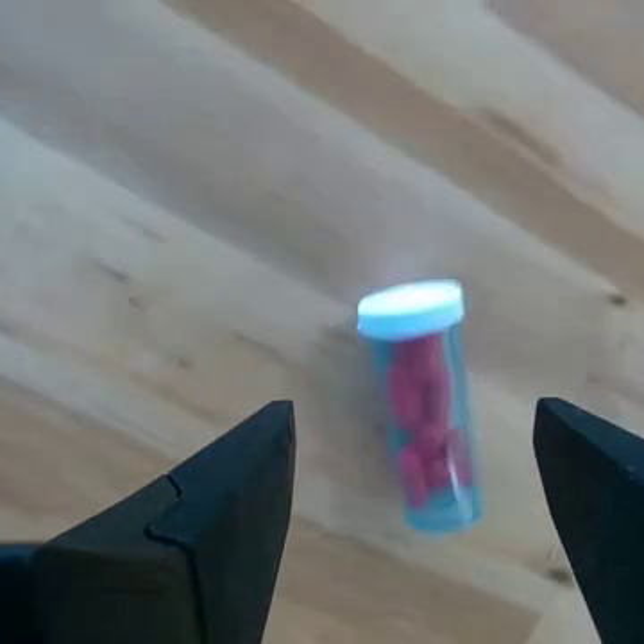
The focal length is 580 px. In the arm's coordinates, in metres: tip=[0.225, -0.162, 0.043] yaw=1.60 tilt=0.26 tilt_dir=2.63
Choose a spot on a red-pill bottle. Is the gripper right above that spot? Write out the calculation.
Red-pill bottle: pixel (412, 313)
Going straight down, the gripper lands at: (389, 374)
Gap right in the picture ≈ 0.004 m
Gap up in the picture ≈ 0.017 m
Picture right, in the arm's axes = (cos(yaw), sin(yaw)) = (cos(1.60), sin(1.60)) = (-0.029, 1.000)
Picture up, in the arm's axes = (-sin(yaw), cos(yaw)) = (-1.000, -0.029)
Move = gap right × picture right + gap up × picture up = 0.004 × (-0.029, 1.000) + 0.017 × (-1.000, -0.029) = (-0.017, 0.004) m
New position = tip + move = (0.225, -0.162) + (-0.017, 0.004) = (0.208, -0.158) m
Length of the move = √((-0.017)² + 0.004²) = 0.017 m
Lined up (within 0.02 m)? 0.017 < 0.02, so yes
